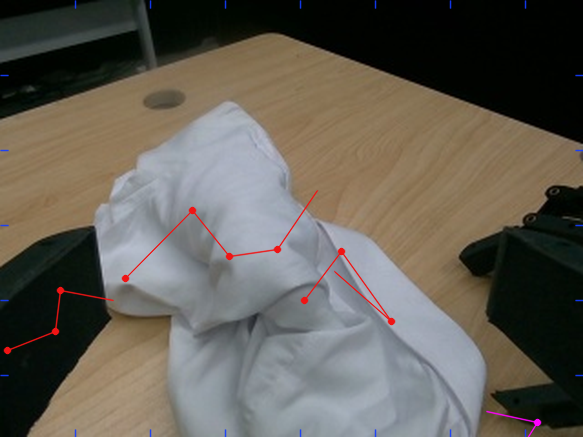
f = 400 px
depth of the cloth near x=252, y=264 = 17.2 centimeters.
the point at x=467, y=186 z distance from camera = 35.7 centimeters.
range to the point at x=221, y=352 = 20.2 centimeters.
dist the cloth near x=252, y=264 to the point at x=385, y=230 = 16.7 centimeters.
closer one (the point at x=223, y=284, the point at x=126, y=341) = The point at x=223, y=284.
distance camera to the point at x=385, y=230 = 31.2 centimeters.
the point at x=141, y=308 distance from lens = 23.3 centimeters.
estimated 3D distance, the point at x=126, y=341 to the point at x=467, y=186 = 29.9 centimeters.
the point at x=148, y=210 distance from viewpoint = 24.2 centimeters.
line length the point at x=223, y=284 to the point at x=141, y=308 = 8.4 centimeters.
